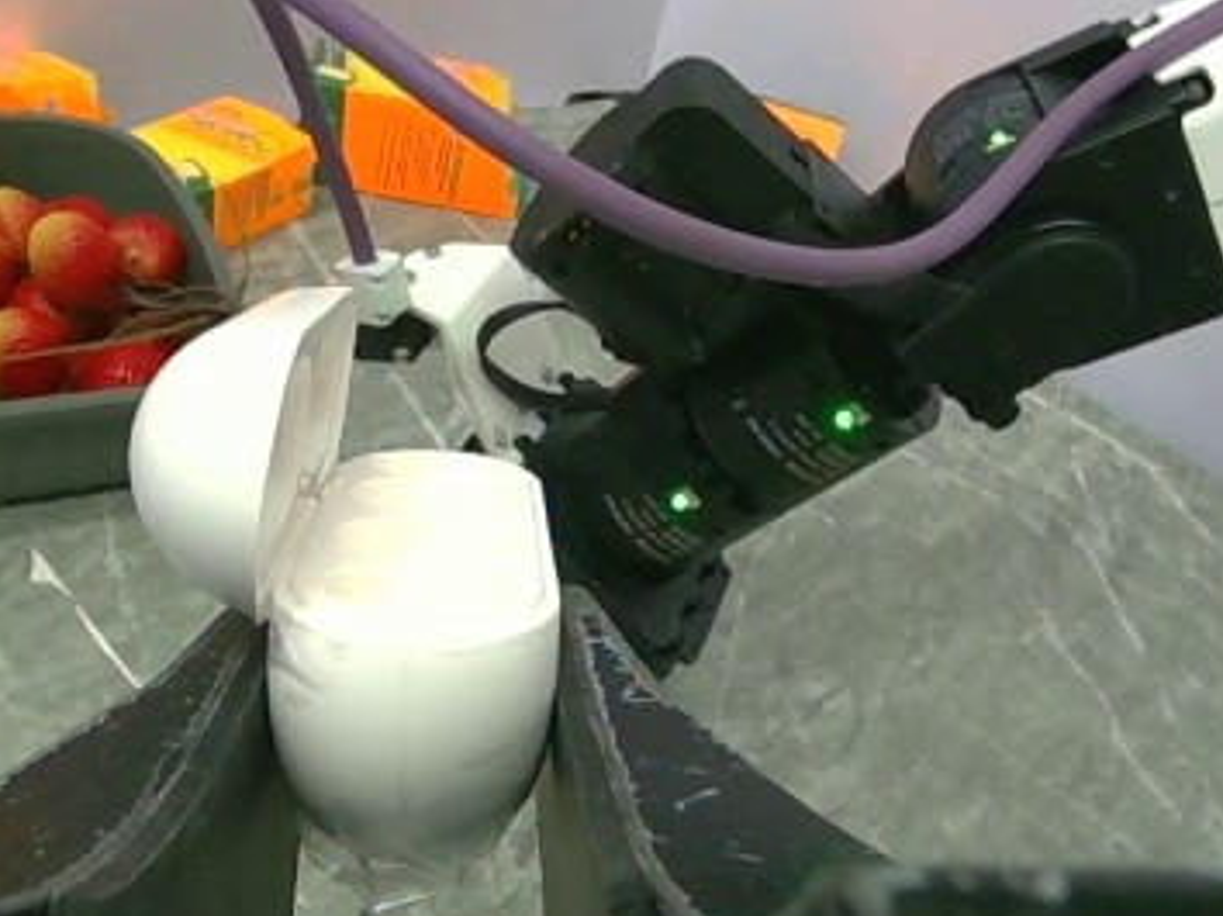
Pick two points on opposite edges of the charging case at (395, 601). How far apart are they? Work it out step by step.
Actual span ≈ 4.7 cm
Edge pixels: (238, 318), (513, 814)
Apparent span = √((513 − 238)² + (814 − 318)²) = 567 px
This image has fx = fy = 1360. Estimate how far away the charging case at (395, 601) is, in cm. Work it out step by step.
Distance = focal length × actual span / apparent span = 1360 × 4.7 / 567 = 11.3 cm
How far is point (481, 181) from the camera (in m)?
0.835
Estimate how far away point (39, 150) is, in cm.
69.4
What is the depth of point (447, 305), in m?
0.409
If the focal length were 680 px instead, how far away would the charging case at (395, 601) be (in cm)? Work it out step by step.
Distance = focal length × actual span / apparent span = 680 × 4.7 / 567 = 5.6 cm
